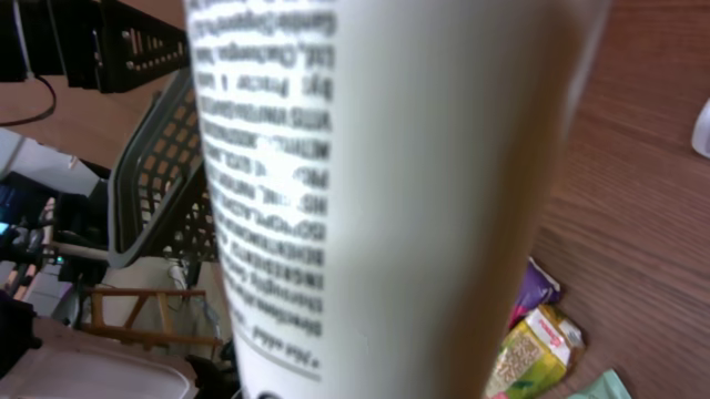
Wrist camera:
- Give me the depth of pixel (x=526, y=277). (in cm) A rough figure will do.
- roughly 35 cm
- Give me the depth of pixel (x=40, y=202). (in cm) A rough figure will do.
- roughly 210 cm
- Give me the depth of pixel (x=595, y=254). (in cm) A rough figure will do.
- roughly 37 cm
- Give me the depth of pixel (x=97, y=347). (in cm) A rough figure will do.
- roughly 39 cm
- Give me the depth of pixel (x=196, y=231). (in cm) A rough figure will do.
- roughly 48 cm
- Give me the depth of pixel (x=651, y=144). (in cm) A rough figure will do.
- roughly 37 cm
